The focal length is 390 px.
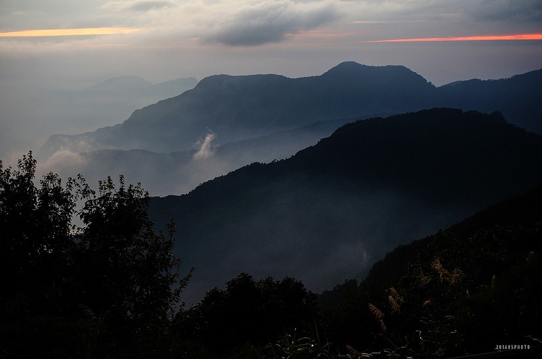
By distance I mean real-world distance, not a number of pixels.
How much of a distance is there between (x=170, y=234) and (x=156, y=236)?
0.61 m

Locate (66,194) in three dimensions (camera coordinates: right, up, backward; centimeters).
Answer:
(-759, -55, -1436)

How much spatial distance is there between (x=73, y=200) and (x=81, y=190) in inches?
19.8

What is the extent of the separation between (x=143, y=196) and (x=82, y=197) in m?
2.29

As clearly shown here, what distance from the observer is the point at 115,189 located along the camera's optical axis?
15.1 m

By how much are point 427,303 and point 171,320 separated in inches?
392

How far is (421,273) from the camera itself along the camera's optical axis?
49.4 ft

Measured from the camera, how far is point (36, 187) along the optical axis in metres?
14.1

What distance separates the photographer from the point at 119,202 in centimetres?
1489

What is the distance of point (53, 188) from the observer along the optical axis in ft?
47.1

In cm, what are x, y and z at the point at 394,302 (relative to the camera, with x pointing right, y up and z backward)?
(336, -335, -1051)

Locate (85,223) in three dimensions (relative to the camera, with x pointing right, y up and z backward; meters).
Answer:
(-7.09, -1.68, -14.72)

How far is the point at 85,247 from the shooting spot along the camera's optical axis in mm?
14414

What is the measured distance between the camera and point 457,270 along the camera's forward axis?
13.8 meters

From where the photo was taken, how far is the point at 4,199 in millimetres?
13516

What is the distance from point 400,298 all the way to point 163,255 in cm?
913

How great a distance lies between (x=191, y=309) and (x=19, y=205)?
8.47 meters

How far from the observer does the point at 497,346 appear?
5590mm

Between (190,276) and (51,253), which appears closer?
(51,253)
